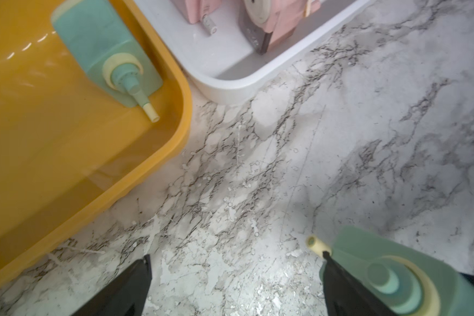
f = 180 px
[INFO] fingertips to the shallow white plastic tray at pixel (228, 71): 216 mm
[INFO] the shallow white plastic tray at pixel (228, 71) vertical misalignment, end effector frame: 83 mm up
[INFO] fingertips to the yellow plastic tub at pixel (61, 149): 243 mm
